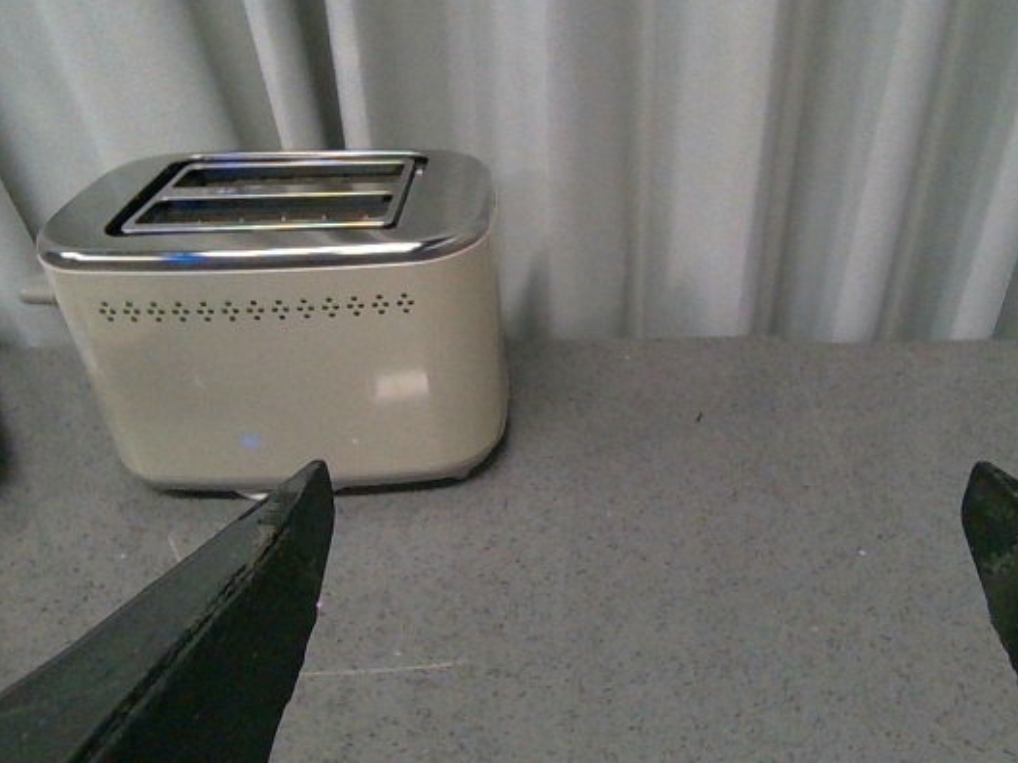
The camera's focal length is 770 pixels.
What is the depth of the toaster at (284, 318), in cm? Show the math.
Real size ≈ 23.7 cm
Edges: (72, 332), (499, 305)
Size in pixels = √((499 - 72)² + (332 - 305)²) = 428 px
Distance from the camera = focal length × real size / size in pixels = 770 × 23.7 / 428 = 42.6 cm
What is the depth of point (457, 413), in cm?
46.6
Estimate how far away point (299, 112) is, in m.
0.57
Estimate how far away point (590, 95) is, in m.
0.57
